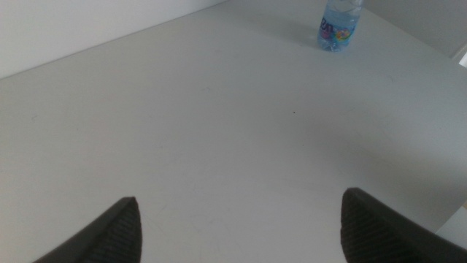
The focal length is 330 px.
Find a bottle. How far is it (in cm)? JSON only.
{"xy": [341, 17], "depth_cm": 60.2}
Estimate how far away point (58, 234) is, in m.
0.406
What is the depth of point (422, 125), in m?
0.551
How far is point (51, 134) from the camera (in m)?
0.506
